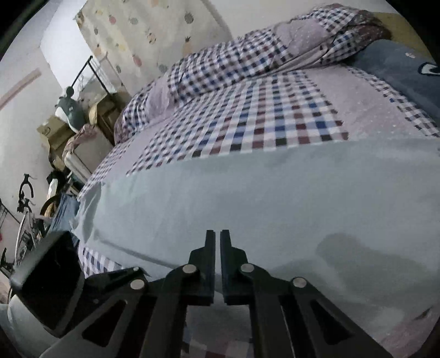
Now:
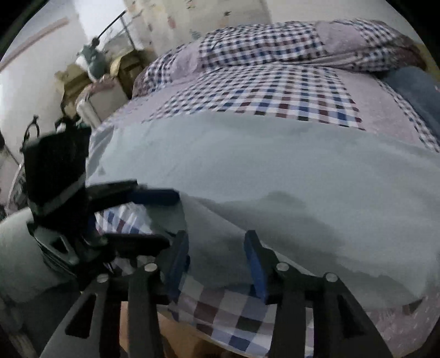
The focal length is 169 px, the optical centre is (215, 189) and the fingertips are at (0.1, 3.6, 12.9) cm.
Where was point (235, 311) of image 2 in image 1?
[239, 355]
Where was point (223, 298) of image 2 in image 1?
[228, 347]
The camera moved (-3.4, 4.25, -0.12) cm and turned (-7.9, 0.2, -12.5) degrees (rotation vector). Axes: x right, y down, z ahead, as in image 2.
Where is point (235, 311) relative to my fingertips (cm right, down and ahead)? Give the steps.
Match in image 1: (239, 355)
Lens distortion: too large to triangulate
Depth ≈ 14.5 cm
Right of the camera ≈ 2.1 cm
Down from the camera ≈ 13.0 cm
From the fingertips = (right, down, depth) - fingertips = (2.1, 13.0, 14.5) - (0.1, 3.6, 12.9) = (2.0, 9.4, 1.6) cm
Between the fingers? no
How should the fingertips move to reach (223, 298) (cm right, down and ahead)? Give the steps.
Match in image 1: (228, 347)
Lens distortion: too large to triangulate
Depth ≈ 15.7 cm
Right of the camera ≈ 0.9 cm
Down from the camera ≈ 11.9 cm
From the fingertips = (right, down, depth) - fingertips = (0.9, 11.9, 15.7) - (0.1, 3.6, 12.9) = (0.8, 8.3, 2.8) cm
Between the fingers? no
